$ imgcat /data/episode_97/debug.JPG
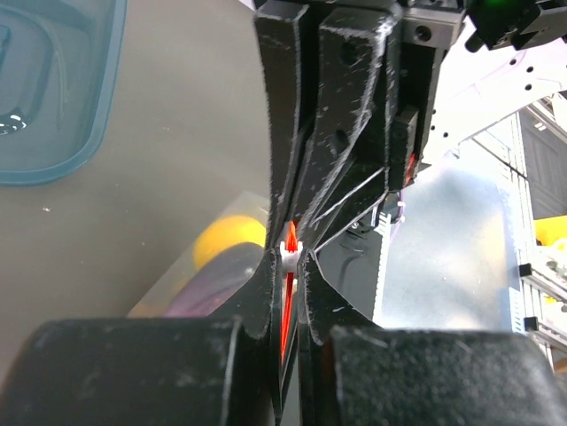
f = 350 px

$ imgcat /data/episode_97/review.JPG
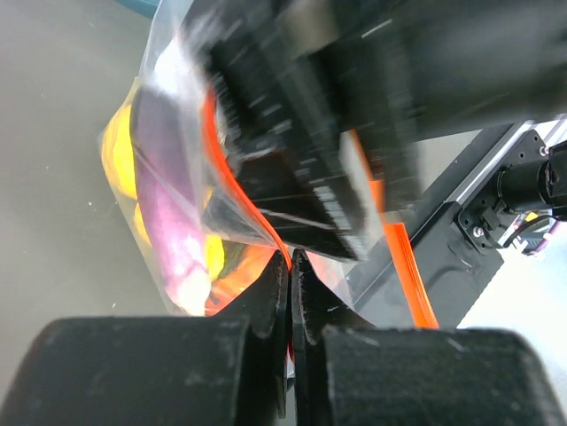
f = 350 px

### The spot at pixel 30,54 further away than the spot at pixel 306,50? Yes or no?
yes

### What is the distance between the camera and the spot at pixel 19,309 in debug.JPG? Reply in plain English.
The spot at pixel 19,309 in debug.JPG sits about 33.4 centimeters away.

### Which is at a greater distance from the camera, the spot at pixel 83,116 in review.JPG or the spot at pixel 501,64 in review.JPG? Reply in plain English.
the spot at pixel 83,116 in review.JPG

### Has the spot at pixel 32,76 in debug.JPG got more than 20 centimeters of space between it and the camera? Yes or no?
yes

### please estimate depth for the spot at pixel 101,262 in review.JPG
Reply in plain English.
That's 30.7 centimeters.

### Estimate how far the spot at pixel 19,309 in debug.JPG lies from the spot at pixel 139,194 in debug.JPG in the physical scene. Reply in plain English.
Somewhere around 17.0 centimeters.

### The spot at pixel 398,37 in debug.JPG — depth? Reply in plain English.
About 11.9 centimeters.

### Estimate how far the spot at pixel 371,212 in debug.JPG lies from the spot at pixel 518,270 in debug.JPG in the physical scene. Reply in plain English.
Roughly 44.7 centimeters.

